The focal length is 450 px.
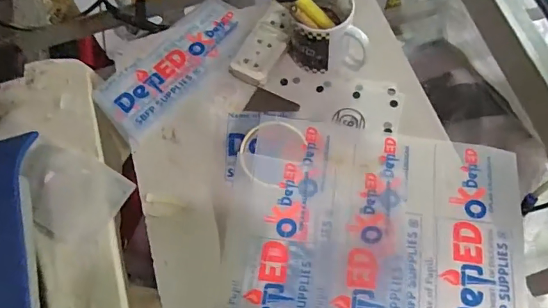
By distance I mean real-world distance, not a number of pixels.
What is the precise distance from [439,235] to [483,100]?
2.048ft

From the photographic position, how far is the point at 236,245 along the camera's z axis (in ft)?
1.81

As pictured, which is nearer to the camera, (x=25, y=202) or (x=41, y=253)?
(x=25, y=202)

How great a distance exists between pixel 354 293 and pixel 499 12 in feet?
1.70

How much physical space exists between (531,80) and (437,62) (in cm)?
49.1

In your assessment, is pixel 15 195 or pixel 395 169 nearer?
pixel 15 195

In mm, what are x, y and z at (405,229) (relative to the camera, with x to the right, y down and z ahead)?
(158, 90, 544)

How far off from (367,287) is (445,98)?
74.5cm

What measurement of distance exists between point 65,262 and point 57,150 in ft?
0.50

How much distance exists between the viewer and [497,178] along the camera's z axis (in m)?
0.56

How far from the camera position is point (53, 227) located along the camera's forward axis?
568mm

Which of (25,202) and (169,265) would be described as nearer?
(25,202)

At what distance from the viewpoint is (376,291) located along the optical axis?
49.8cm

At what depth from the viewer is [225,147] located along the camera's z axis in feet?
1.96

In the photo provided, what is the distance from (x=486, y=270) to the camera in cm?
51.8

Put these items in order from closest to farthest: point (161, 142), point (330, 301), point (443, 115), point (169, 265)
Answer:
point (330, 301) < point (169, 265) < point (161, 142) < point (443, 115)

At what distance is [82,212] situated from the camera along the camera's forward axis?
1.907 ft

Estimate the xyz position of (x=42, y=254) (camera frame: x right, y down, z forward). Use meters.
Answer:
(-0.283, 0.122, 0.554)

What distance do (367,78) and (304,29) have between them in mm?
127

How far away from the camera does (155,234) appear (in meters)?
0.56

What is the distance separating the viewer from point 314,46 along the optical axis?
59.3cm

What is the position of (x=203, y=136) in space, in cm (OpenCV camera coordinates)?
(-9.6, -2.4, 61.3)

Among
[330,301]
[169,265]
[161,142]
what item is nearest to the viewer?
[330,301]
